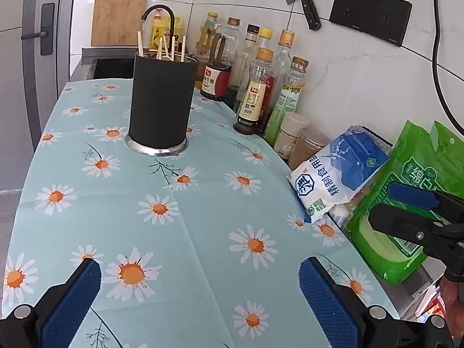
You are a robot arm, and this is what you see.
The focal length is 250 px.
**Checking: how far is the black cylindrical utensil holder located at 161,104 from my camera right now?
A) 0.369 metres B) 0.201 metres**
A

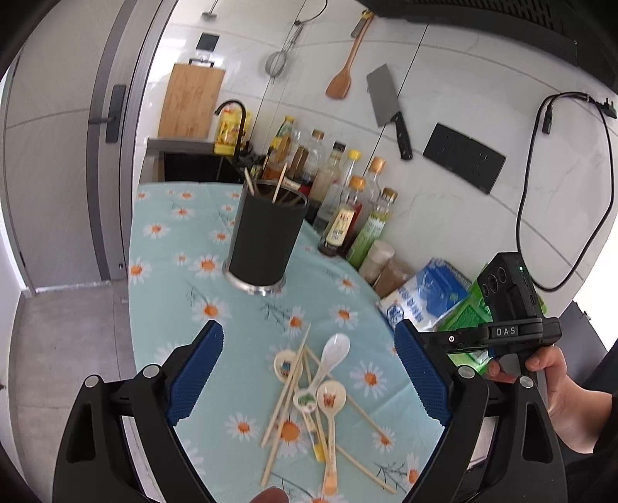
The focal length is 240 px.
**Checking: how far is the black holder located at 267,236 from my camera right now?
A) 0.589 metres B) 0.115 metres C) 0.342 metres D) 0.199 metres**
C

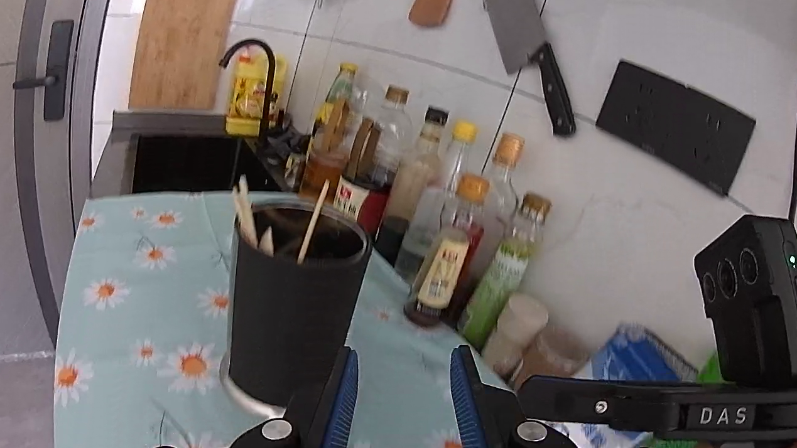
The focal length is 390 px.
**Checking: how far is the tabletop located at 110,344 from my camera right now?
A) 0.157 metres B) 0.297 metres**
B

